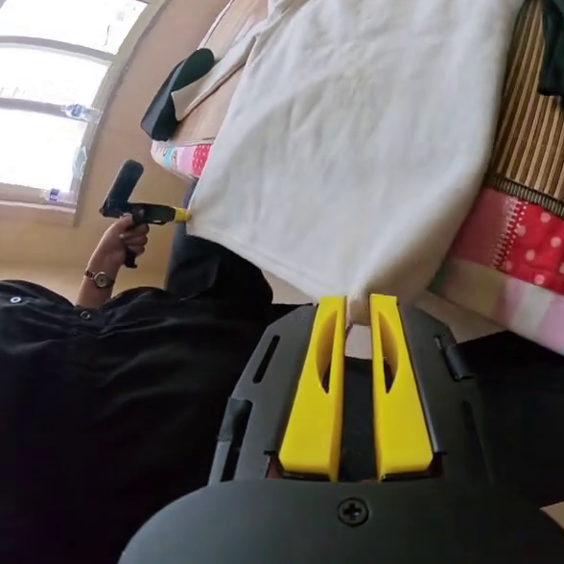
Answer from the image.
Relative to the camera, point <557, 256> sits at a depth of 6.0 in.
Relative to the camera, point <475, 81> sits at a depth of 7.2 in.
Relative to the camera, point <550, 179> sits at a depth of 6.0 in.
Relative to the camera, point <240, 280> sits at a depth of 23.0 in.
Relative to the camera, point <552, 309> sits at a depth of 6.4 in.
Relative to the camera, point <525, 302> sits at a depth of 7.3 in.
